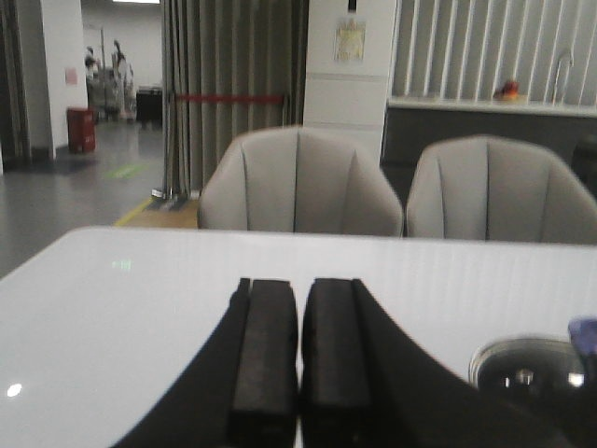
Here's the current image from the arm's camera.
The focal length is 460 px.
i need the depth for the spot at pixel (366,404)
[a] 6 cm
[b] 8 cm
b

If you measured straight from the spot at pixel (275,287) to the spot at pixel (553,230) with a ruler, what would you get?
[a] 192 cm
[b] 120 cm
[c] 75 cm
b

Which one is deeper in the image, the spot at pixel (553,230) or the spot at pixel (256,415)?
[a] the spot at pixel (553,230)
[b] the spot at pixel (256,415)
a

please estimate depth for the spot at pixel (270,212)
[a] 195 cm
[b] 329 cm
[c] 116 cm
c

